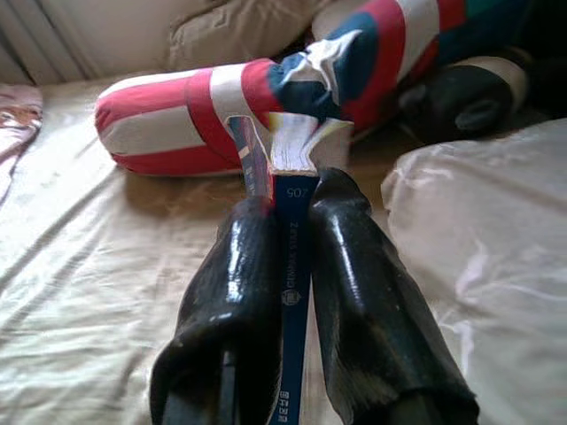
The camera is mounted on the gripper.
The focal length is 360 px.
**What's the range from the camera to the surface at (x=483, y=183) (mm)? Leave out the unit.**
474

**Camera distance of the surface at (x=113, y=150) (mm)? Leave out the unit.**
721

**How far into the scene is the surface at (x=454, y=27), counting from the camera (mm)? Leave out the unit.**
611

**How far into the scene is the surface at (x=126, y=276), counting from the camera (mm)? Leave out the unit.**
587

**How far from the surface at (x=454, y=27) is the surface at (x=113, y=150) (mm)? Leave out the unit.**
688

**What is the distance between the camera and the surface at (x=73, y=279) (mm)? Leave out the unit.**
598

**Let me check the distance from the surface at (x=547, y=159) to the surface at (x=73, y=279). (in mm) Leave out the unit.**
756

**Work out how far the surface at (x=547, y=159) is from the camera's viewpoint. (in mm) Leave out the unit.**
482

